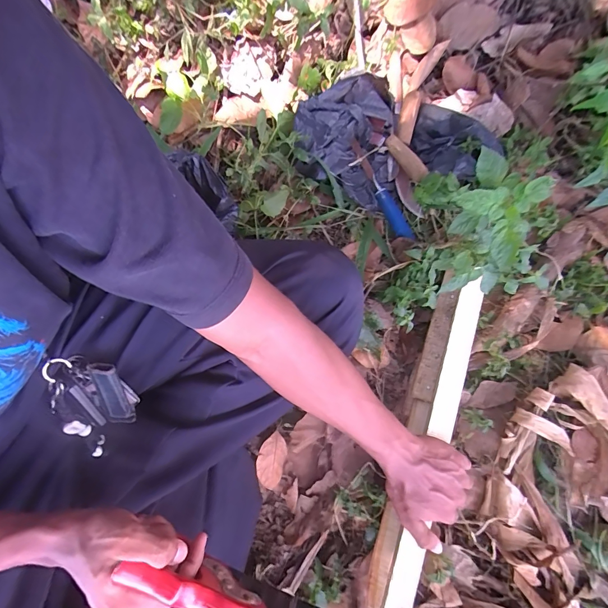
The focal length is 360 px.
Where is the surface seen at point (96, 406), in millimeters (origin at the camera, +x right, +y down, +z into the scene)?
(-226, 112, 388)

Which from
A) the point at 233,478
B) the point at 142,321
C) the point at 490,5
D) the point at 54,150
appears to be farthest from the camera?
the point at 490,5

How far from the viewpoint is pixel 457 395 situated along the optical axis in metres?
0.45

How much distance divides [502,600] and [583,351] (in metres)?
0.36

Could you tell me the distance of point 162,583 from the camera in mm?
281

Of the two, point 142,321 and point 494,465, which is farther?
point 494,465

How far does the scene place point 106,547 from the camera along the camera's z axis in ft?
0.91

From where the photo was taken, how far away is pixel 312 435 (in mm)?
508

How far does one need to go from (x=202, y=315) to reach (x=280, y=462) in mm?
332

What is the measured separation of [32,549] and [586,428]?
2.073 feet

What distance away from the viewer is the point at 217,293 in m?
0.25

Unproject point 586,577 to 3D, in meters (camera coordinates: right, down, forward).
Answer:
(0.366, 0.354, 0.460)

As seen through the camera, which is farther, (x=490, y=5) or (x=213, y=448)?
(x=490, y=5)

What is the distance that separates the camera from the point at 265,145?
1.685ft

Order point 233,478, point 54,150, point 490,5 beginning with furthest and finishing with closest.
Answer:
point 490,5, point 233,478, point 54,150

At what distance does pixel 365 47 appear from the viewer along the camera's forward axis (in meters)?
0.57

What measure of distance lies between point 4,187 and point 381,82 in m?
0.50

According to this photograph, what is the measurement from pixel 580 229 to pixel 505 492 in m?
0.40

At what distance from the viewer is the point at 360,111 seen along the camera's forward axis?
0.50 metres

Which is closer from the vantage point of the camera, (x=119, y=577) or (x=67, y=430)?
(x=119, y=577)

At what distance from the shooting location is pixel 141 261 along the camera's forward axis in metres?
0.22

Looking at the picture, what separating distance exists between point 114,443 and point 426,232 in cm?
52.2

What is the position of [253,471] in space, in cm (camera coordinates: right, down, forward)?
(-7.0, 23.2, 49.2)
